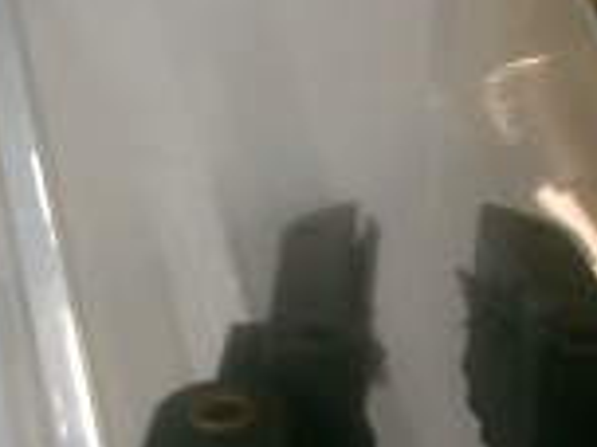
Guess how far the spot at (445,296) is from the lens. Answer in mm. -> around 194 mm
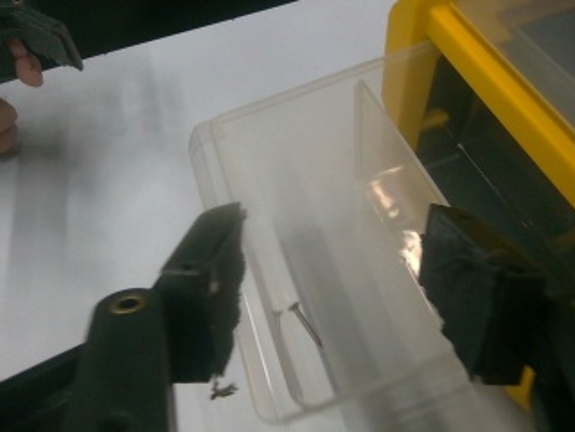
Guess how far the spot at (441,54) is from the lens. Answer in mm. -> around 168 mm
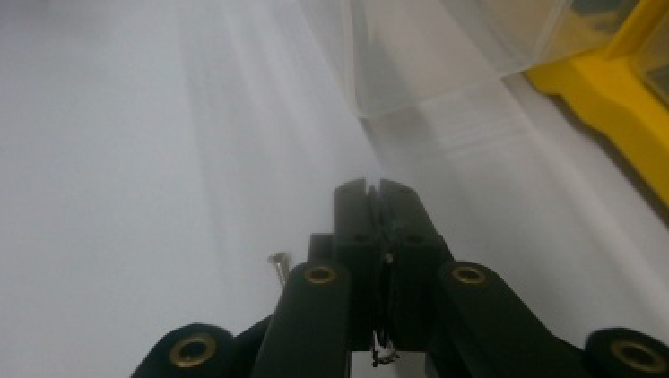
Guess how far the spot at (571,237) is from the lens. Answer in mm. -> around 135 mm
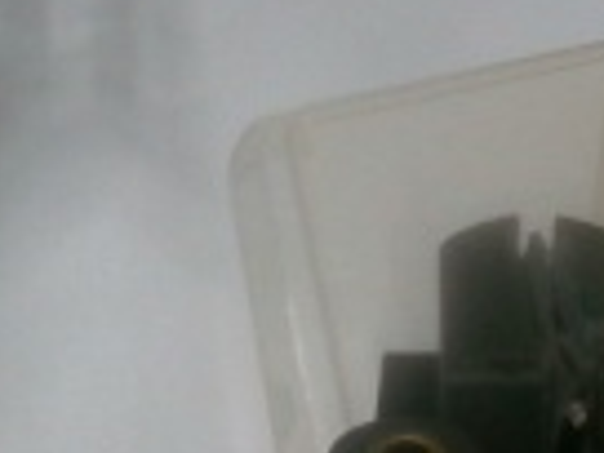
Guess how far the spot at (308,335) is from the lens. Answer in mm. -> around 151 mm
